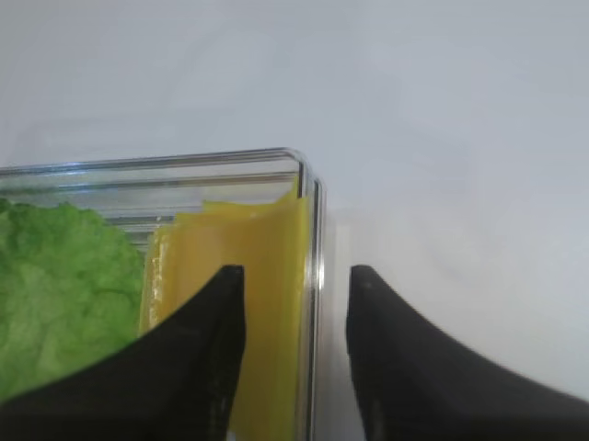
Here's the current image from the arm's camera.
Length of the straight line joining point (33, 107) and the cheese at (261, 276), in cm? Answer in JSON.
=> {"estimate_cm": 23.8}
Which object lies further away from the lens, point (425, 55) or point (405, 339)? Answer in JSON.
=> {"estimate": "point (425, 55)"}
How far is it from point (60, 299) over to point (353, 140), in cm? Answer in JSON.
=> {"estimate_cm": 16.8}
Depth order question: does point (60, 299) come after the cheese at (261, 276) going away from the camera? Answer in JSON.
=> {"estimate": true}
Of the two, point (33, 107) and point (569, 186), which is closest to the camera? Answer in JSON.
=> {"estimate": "point (569, 186)"}
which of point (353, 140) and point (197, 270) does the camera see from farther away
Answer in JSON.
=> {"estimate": "point (353, 140)"}
